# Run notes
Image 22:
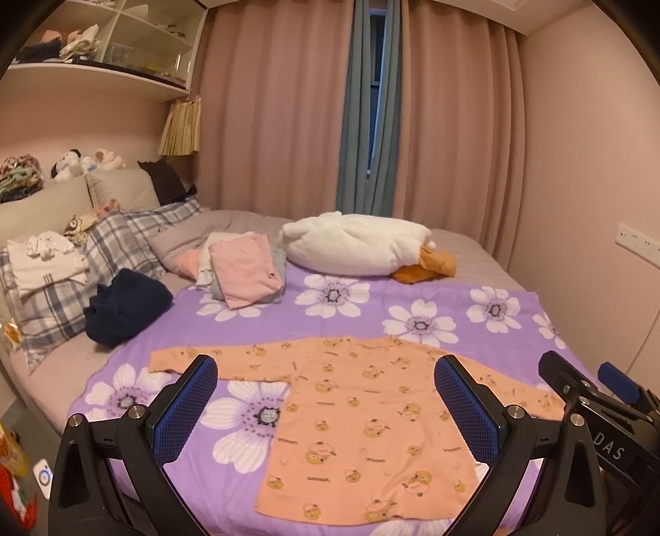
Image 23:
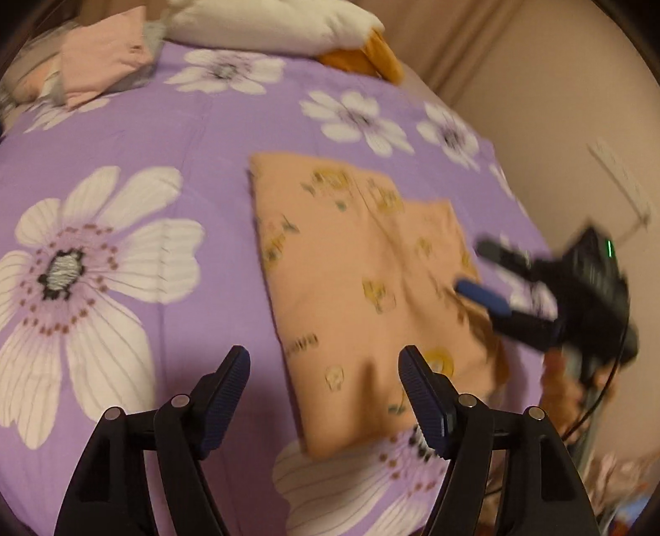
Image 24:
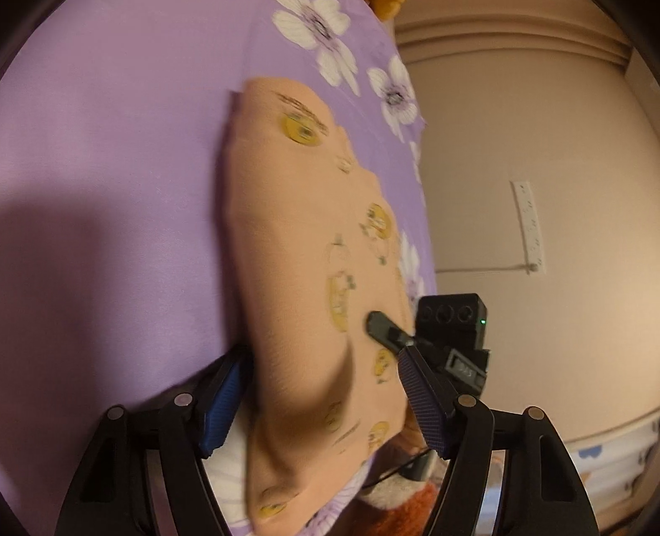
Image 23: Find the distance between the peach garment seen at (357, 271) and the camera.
about 0.179 m
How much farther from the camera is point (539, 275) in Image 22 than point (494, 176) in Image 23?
0.532 m
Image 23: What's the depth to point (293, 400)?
about 0.138 m
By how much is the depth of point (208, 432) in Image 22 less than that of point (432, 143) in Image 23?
0.202 m
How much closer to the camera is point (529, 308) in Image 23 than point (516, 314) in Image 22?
0.456 m
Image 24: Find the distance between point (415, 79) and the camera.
about 1.132 m
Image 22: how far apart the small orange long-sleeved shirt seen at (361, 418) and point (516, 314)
about 0.735 m
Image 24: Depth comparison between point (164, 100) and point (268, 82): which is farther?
point (268, 82)
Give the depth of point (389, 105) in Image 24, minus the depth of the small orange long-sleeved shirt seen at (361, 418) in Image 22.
0.102 m
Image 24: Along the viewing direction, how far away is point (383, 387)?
about 0.179 m
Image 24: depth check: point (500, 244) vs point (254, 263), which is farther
point (500, 244)
